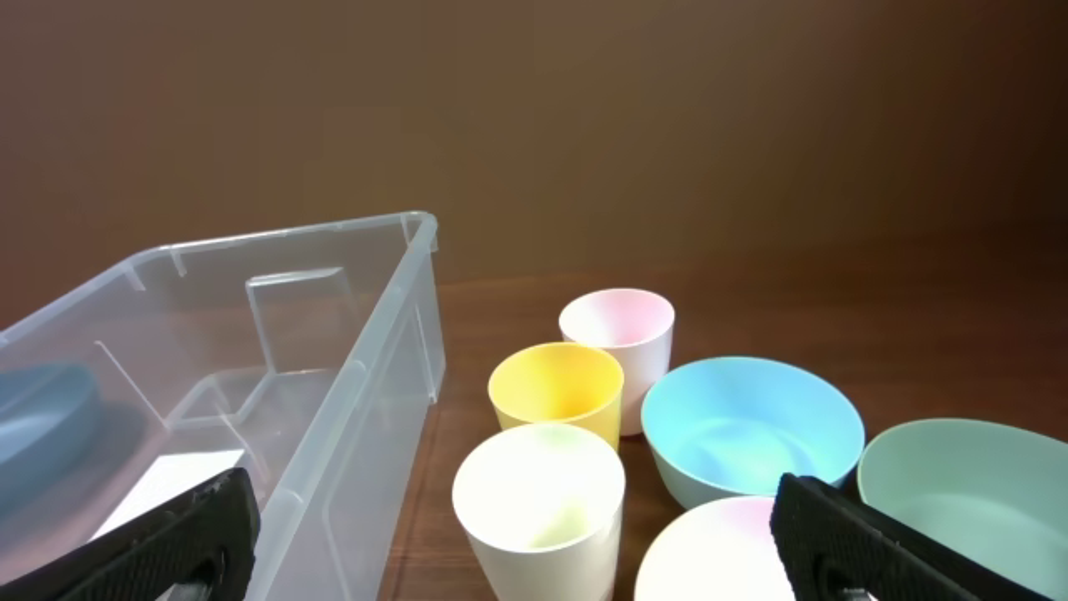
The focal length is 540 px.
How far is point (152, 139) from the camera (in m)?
0.580
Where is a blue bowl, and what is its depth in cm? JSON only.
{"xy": [746, 419], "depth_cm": 36.4}
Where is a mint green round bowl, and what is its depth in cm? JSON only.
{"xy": [962, 476], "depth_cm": 28.9}
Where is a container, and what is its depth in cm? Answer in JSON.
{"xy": [242, 351], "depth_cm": 50.3}
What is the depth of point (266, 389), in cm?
48.7
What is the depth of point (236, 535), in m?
0.087
